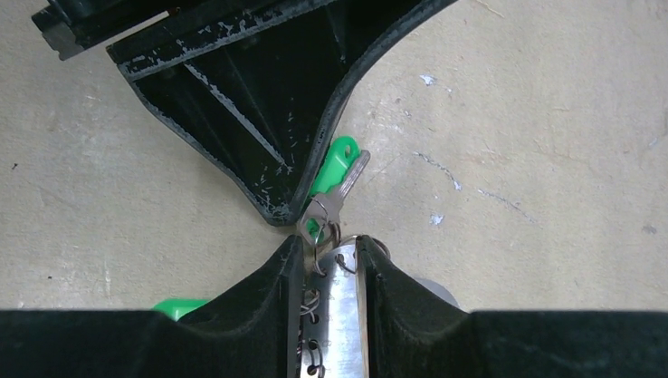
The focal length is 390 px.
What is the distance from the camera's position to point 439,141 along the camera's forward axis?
7.72 inches

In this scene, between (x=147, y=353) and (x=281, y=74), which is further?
(x=281, y=74)

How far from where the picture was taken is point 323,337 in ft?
0.537

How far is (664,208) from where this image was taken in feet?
0.750

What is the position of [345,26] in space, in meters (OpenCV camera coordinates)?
(0.003, -0.037, 0.091)

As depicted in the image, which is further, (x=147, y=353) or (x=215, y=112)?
(x=215, y=112)

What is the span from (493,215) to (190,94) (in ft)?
0.498

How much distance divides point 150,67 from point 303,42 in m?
0.041

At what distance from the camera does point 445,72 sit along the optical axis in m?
0.204

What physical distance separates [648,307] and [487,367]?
247 mm

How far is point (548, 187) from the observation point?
0.686ft

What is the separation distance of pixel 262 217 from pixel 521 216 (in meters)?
0.132

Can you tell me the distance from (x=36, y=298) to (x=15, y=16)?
110 mm

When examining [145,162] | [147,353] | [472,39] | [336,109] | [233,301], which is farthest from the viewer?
[472,39]

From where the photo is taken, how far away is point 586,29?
236mm

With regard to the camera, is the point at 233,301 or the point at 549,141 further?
the point at 549,141

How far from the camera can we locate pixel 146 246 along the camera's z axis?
15.3 cm

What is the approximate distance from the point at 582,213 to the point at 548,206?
0.023 m

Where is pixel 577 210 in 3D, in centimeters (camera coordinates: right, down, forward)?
(13.2, 1.2, 21.2)

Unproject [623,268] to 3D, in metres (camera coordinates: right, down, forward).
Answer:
(0.159, 0.044, 0.213)

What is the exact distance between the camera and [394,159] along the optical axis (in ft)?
0.616

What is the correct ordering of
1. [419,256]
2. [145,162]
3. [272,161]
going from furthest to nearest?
[419,256], [145,162], [272,161]

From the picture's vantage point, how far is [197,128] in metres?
0.126
